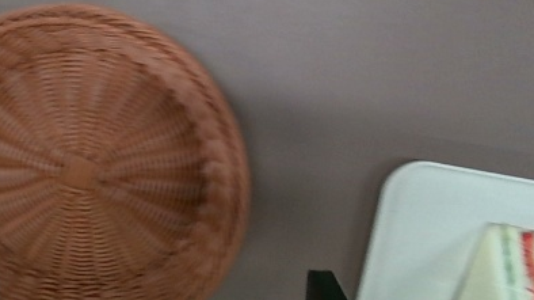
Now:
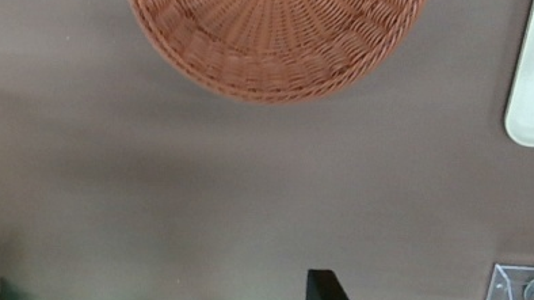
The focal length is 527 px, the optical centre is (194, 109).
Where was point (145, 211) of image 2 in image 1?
out of view
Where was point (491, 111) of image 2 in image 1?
out of view
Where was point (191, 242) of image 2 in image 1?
out of view
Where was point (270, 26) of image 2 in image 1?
[75, 249]
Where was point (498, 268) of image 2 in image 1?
out of view
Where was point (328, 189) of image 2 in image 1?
out of view
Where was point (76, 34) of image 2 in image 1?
out of view
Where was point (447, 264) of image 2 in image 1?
out of view
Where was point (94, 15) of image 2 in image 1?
out of view
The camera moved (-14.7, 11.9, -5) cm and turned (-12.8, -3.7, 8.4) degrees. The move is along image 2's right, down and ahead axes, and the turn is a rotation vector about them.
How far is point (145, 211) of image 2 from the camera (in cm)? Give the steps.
In image 1: out of view, so can't triangulate
Depth by eye ≈ 67.9 cm
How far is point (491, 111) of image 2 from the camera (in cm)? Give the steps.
In image 1: out of view, so can't triangulate
Depth by eye ≈ 58.0 cm
